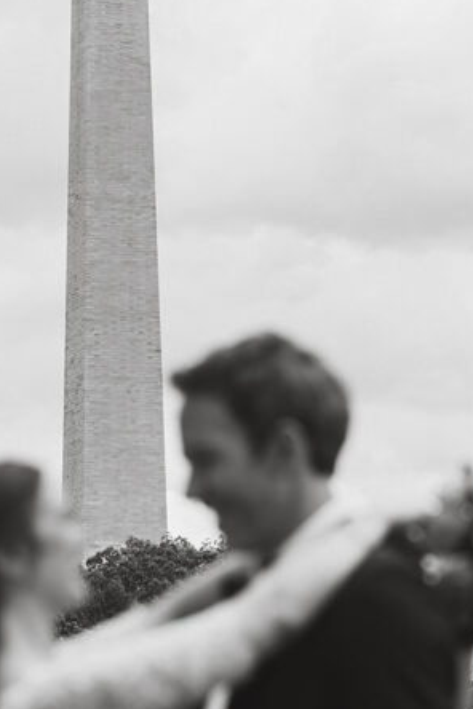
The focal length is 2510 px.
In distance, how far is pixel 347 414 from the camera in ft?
13.1

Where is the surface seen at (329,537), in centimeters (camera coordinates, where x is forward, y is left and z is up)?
(385, -14, -28)

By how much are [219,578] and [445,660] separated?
0.59 meters

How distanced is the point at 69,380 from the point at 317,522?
66.7 meters

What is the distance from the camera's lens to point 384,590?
148 inches

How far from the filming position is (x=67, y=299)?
70.5 metres

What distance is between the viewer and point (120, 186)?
6866 cm

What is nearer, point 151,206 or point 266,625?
point 266,625

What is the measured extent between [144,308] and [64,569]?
2580 inches

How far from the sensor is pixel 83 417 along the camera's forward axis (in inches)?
2721

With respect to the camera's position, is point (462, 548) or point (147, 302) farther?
point (147, 302)

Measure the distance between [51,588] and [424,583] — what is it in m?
0.58

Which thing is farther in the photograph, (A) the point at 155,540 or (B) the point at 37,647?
(A) the point at 155,540

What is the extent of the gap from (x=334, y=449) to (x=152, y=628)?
0.43 metres

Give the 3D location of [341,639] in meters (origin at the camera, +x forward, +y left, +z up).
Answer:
(3.73, -0.15, -0.42)

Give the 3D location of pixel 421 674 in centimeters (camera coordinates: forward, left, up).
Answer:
(369, -27, -46)

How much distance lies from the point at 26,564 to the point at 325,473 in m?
0.49

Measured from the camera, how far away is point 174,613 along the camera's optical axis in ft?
13.9

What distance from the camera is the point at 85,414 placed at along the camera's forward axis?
2716 inches

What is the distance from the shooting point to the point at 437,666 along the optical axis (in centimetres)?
372

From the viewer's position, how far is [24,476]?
3955 mm
